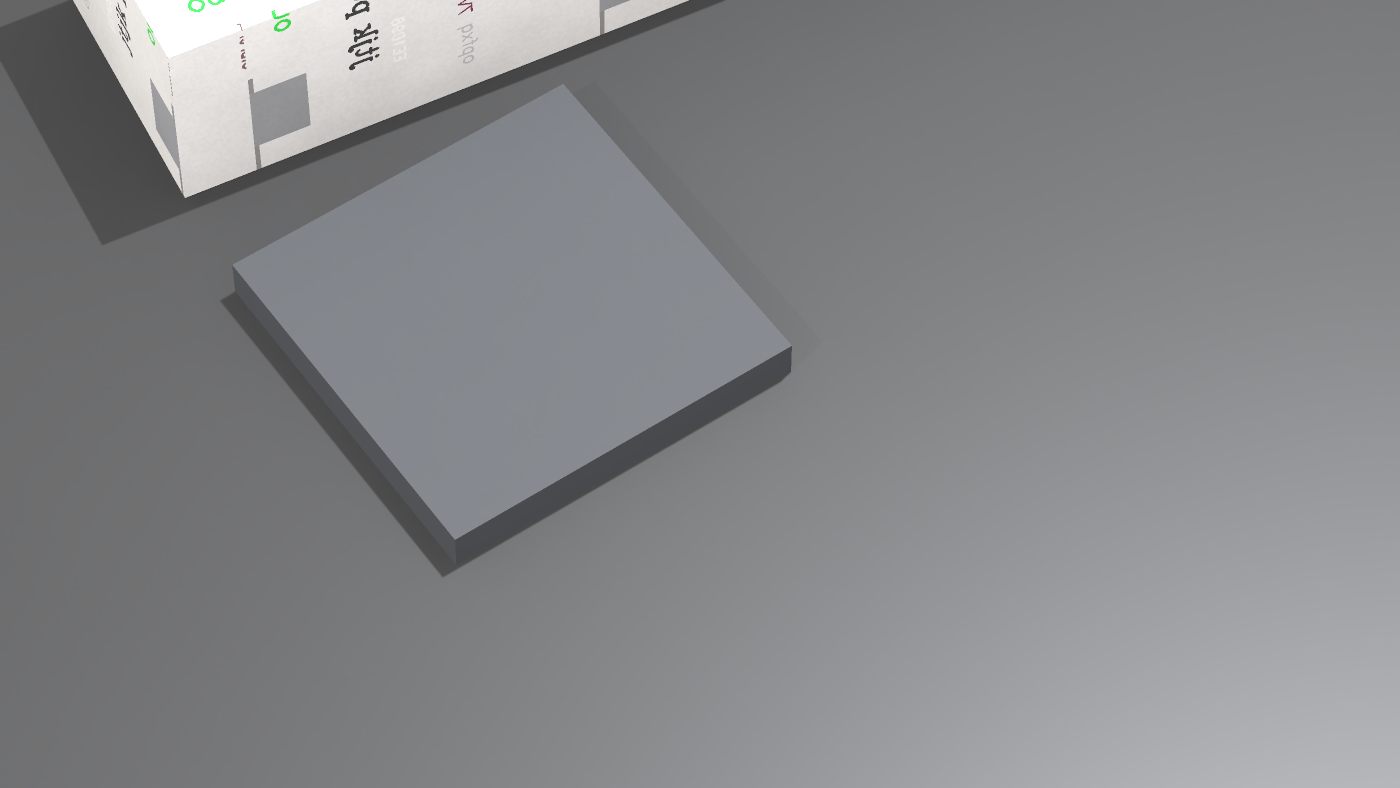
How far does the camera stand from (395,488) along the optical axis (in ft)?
2.827

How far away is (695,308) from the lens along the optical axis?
2.867 feet

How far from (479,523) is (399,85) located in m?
0.088

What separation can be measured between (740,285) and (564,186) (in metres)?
0.033

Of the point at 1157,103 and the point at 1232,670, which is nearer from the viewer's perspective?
the point at 1232,670

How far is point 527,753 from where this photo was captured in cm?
83.5

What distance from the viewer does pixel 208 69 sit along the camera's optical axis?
2.856 feet

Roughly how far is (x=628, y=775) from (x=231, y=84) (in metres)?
0.134

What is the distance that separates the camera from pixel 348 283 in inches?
34.50

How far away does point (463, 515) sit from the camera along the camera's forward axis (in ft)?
2.791

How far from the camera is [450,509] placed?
2.793 feet

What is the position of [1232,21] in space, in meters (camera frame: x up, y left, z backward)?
(0.063, -0.090, -0.918)

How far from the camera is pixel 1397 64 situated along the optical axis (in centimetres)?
91.3

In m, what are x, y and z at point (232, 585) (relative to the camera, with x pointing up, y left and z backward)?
(-0.030, 0.073, -0.852)

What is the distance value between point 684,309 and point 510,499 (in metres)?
0.046

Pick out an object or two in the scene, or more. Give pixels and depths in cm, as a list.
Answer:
- tile (511,322): 87.2 cm
